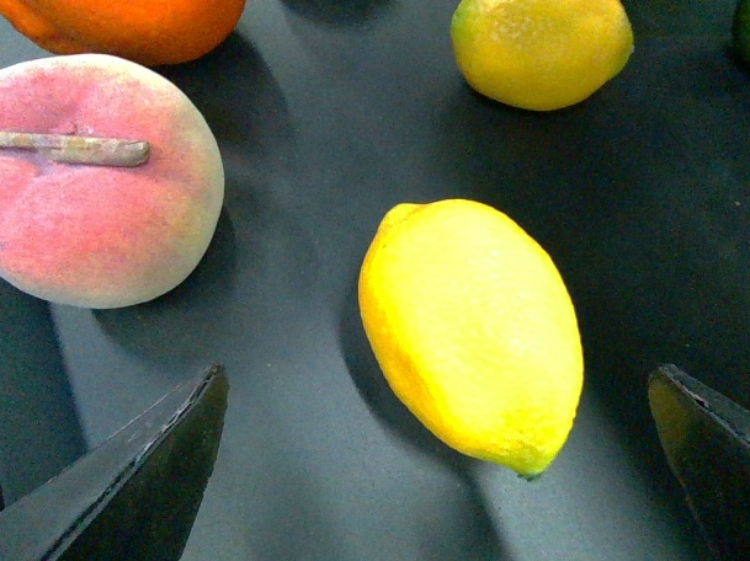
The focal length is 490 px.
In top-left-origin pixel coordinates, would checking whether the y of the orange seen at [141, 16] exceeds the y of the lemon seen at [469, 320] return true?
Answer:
no
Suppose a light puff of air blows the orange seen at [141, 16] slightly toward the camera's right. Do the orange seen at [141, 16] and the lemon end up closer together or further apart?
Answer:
closer together
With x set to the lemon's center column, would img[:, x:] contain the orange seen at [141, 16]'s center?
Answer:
no
